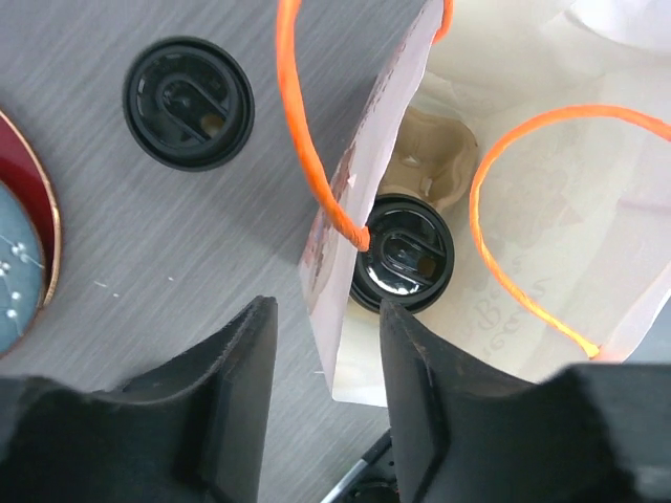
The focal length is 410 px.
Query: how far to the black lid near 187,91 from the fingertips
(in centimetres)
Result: Approximately 20 cm
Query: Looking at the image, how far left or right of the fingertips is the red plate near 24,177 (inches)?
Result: 11 in left
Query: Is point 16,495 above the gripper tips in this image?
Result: No
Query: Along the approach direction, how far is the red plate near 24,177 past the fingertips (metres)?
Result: Approximately 0.21 m
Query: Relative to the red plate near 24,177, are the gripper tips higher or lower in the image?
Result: Lower
